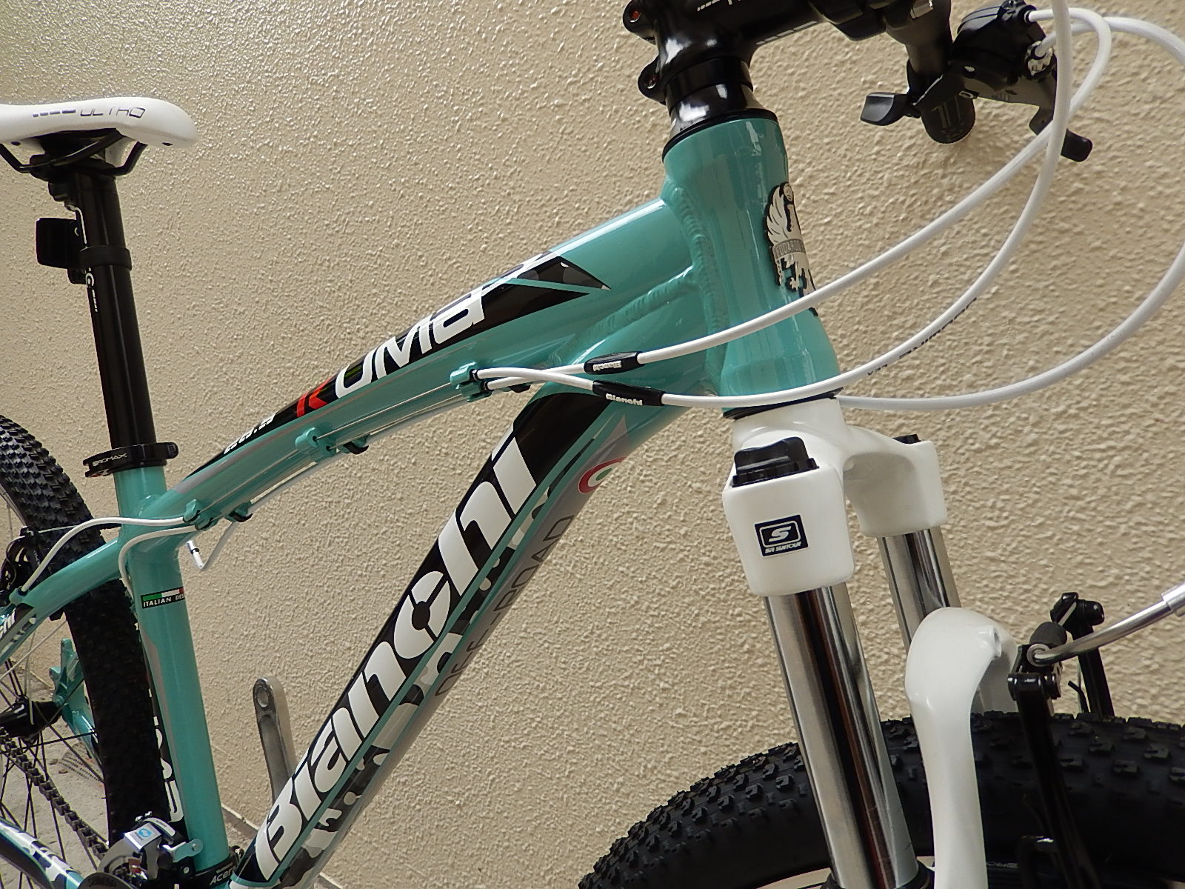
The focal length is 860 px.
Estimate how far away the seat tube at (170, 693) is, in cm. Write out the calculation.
Edges: (142, 469), (201, 870)
Physical size ~ 31.6 cm
Size in pixels = sqrt((201 - 142)**2 + (870 - 469)**2) = 405 px
Distance from the camera = focal length * physical size / size in pixels = 860 * 31.6 / 405 = 67.1 cm
